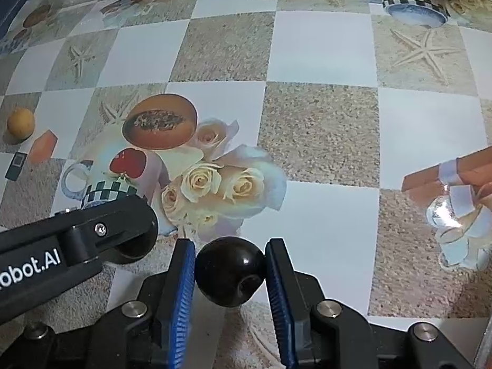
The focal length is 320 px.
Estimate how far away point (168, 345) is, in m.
0.069
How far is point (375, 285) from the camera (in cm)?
13.1
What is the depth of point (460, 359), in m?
0.051
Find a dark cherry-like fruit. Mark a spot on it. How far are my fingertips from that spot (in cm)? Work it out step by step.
Where the fingertips would meet: at (229, 254), depth: about 12.9 cm
Dark cherry-like fruit: at (229, 265), depth: about 11.5 cm
Ahead = object depth - fingertip depth = 11.5 - 12.9 = -1.4 cm
Right of the fingertips: about 0.0 cm
Down from the fingertips: about 0.0 cm
Distance = sqrt(ahead^2 + right^2 + down^2) = sqrt((-1.4)^2 + 0.0^2 + 0.0^2) = 1.4 cm
